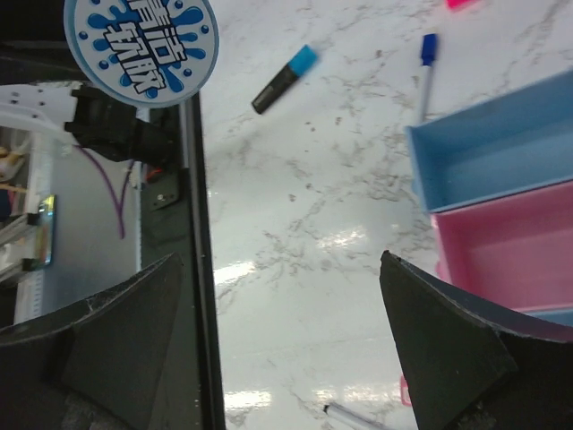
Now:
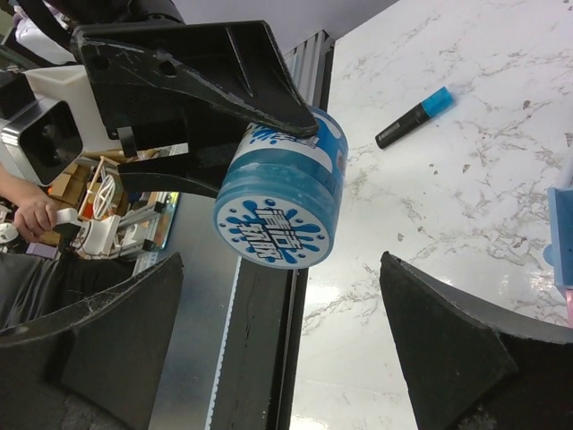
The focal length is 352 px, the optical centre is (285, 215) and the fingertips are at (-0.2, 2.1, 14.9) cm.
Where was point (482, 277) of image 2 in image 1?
[368, 219]
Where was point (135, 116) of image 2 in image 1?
out of view
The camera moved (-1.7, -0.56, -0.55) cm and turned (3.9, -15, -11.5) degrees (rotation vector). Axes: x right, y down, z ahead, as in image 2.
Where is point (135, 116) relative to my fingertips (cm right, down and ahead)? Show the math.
In image 1: out of view, so can't triangulate
Depth by eye ≈ 21.7 cm
Right of the camera = (x − centre x) × depth ÷ focal length = (135 − 285) × 21.7 ÷ 352 = -9.2 cm
Down from the camera = (y − centre y) × depth ÷ focal length = (116 − 215) × 21.7 ÷ 352 = -6.1 cm
Offset = (right, down, depth) − fingertips = (-9.2, -6.1, 21.7) − (-0.2, 2.1, 14.9) = (-9.0, -8.2, 6.8) cm
Would closing now pinch that exact spot? no
